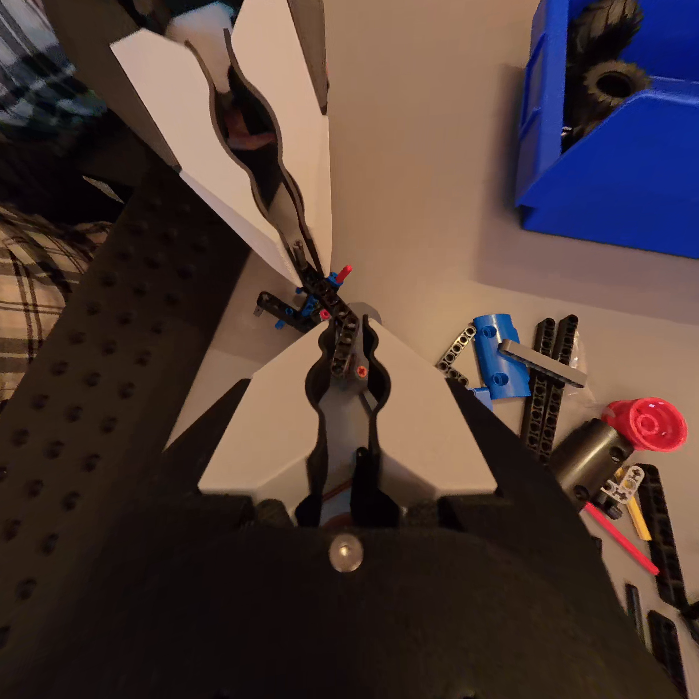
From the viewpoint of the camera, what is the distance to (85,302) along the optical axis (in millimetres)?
197

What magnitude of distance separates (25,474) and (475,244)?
325 mm

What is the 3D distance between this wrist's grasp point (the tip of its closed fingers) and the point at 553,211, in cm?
16.7

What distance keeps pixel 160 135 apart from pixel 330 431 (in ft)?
0.547

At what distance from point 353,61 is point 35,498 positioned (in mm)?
421

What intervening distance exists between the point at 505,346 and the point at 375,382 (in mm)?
117

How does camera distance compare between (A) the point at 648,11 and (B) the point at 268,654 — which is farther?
(A) the point at 648,11

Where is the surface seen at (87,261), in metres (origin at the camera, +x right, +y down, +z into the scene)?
(-0.272, -0.092, 0.304)

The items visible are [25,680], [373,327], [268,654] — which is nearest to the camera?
[268,654]

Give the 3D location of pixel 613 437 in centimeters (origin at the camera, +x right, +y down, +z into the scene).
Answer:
(15.4, 5.2, 17.1)

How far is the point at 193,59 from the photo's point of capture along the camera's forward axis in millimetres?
106

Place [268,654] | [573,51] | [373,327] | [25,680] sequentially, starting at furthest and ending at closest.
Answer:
[573,51] > [25,680] > [373,327] > [268,654]

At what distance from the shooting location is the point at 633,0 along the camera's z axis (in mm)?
208

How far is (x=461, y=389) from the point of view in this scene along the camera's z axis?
0.296 ft

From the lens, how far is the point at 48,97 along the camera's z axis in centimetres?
21.8

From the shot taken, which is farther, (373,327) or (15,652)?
(15,652)

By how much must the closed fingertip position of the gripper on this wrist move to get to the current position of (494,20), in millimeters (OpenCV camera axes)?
(145, -315, 141)

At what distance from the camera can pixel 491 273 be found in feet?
0.716

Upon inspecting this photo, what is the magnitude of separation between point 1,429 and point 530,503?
271mm

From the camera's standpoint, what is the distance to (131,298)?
0.197 meters

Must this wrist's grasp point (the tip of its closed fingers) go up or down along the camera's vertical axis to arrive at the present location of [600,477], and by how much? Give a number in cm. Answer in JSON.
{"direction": "down", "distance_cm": 8.8}

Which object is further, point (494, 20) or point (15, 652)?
point (494, 20)

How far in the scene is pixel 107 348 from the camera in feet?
0.620

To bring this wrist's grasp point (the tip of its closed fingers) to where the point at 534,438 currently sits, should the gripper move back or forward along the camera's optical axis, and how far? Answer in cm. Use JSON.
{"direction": "forward", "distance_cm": 2.6}

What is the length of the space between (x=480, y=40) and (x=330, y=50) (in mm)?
146

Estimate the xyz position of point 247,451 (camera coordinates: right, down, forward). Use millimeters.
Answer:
(-25, 25, 70)

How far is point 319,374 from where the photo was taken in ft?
0.334
